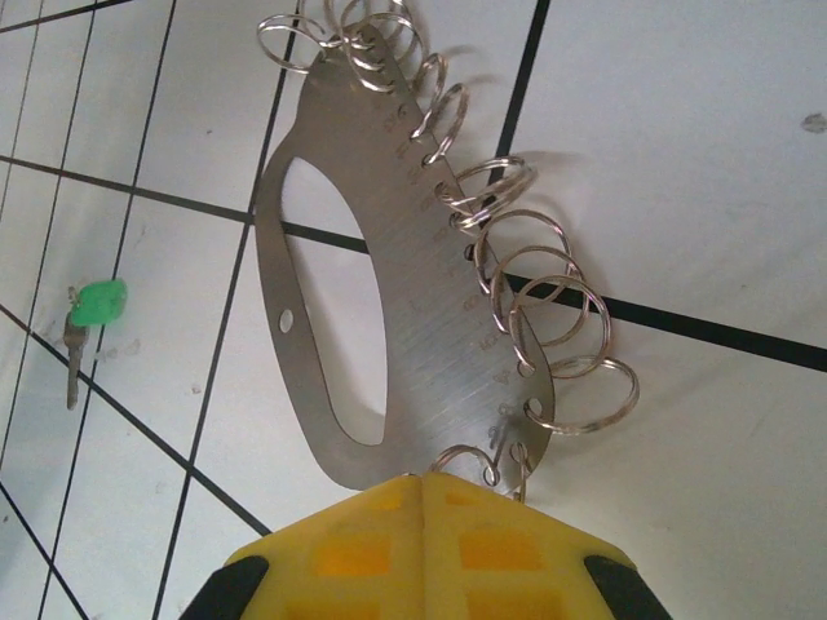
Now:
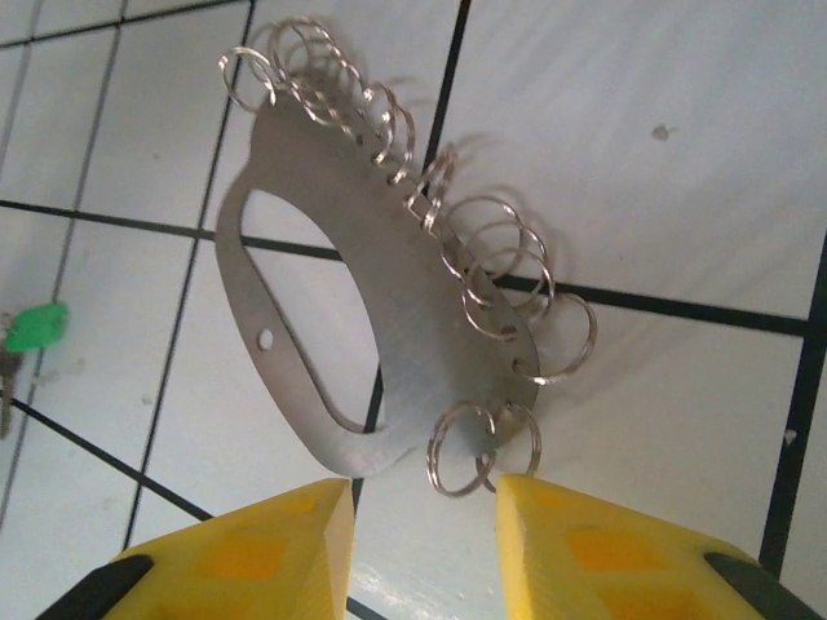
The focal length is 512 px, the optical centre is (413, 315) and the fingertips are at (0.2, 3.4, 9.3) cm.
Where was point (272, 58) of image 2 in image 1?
[327, 12]
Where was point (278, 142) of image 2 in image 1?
[325, 107]
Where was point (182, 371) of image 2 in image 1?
[229, 364]
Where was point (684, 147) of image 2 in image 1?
out of view
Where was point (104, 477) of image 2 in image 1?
[157, 461]
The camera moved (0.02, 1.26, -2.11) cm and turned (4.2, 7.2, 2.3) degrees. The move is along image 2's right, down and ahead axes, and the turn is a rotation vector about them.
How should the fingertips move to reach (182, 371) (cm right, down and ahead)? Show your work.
Same point in image 1: (229, 364)
Lens distortion: small
Without the rotation = (229, 364) rotated by (-4.2, -7.2, -2.3) degrees = (153, 415)
Parallax in y = 415 − 371 = 44 px
Pixels from centre = 415 − 315 = 100 px
Depth = (focal length × move down − pixels from centre × move ahead) / parallax = (512 × 1.26 − 100 × (-2.11)) / 44 = (645.12 − (-211)) / 44 = 856.12 / 44 = 19.5 cm
Right of the camera = (x − centre x) × depth / focal length = (182 − 413) × 19.5 / 512 = -8.8 cm
Down from the camera = (y − centre y) × depth / focal length = (371 − 315) × 19.5 / 512 = 2.1 cm
From the fingertips = (right, down, depth) − fingertips = (-8.8, 2.1, 19.5) − (0.2, 3.4, 9.3) = (-9.0, -1.3, 10.2) cm
Between the fingers? no
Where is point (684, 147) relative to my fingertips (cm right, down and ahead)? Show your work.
Same point in image 1: out of view, so can't triangulate
Depth by eye ≈ 11.9 cm
Right of the camera = (x − centre x) × depth / focal length = (684 − 413) × 11.9 / 512 = 6.3 cm
Down from the camera = (y − centre y) × depth / focal length = (147 − 315) × 11.9 / 512 = -3.9 cm
From the fingertips = (right, down, depth) − fingertips = (6.3, -3.9, 11.9) − (0.2, 3.4, 9.3) = (6.1, -7.3, 2.6) cm
Between the fingers? no
